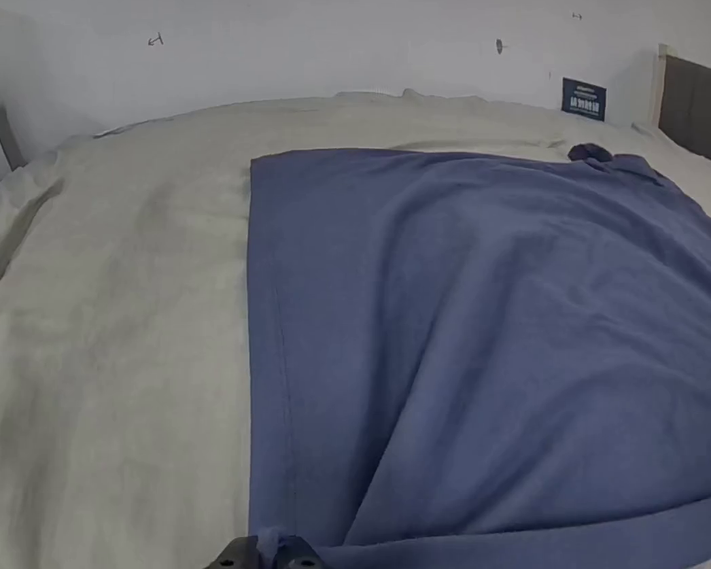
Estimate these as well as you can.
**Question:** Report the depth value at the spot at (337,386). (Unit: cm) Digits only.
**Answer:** 18.2

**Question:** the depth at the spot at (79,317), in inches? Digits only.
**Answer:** 8.6

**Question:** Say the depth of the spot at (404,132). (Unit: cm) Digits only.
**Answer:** 55.7

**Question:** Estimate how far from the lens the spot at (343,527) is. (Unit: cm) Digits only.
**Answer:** 12.7

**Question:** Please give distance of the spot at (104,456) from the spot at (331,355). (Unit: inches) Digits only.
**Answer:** 5.0

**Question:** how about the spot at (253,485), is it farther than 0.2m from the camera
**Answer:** no

